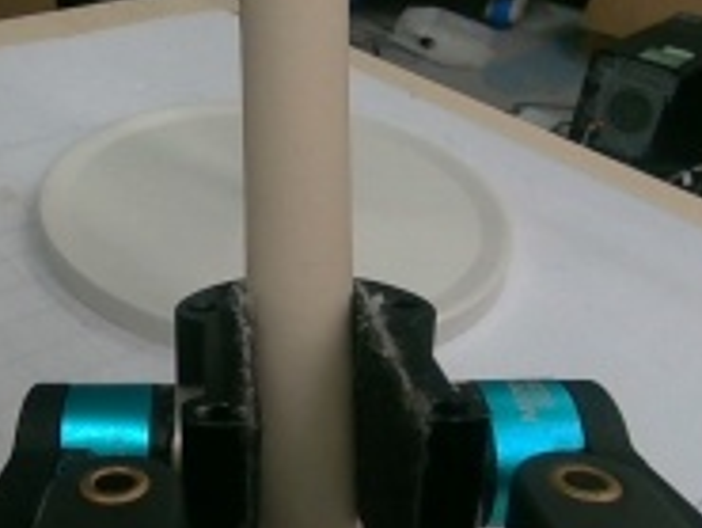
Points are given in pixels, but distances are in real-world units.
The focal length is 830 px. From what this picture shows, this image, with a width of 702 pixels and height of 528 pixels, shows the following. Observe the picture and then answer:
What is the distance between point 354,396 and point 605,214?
1.156 ft

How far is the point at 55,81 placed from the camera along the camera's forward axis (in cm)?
48.4

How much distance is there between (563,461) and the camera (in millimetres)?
72

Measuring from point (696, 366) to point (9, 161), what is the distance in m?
0.317

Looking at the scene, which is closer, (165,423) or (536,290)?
(165,423)

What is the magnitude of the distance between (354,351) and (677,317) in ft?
0.965

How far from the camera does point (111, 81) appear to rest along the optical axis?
0.491 metres

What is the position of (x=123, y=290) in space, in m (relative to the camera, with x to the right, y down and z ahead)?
(-0.085, 0.010, 0.300)

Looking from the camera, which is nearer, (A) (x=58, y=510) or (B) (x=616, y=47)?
(A) (x=58, y=510)

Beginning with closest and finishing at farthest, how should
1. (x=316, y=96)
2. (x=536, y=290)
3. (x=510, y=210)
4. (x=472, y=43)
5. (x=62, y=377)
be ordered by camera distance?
(x=316, y=96) → (x=62, y=377) → (x=536, y=290) → (x=510, y=210) → (x=472, y=43)

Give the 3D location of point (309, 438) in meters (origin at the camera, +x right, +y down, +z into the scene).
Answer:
(-0.005, 0.021, 0.096)

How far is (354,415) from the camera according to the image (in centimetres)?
9.8

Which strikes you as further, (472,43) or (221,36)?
(472,43)

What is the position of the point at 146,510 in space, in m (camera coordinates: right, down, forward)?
(-0.016, 0.019, 0.061)

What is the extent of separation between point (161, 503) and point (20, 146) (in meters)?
0.387

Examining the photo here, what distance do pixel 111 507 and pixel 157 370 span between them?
0.227 m

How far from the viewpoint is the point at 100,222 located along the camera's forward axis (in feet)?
1.111

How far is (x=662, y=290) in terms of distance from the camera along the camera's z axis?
0.375 meters

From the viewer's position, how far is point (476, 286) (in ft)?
1.097

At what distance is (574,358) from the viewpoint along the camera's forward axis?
1.066 feet

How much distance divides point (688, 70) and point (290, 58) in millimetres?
1658

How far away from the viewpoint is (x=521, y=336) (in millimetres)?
332

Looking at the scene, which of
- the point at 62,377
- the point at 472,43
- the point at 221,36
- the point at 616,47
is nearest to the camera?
the point at 62,377
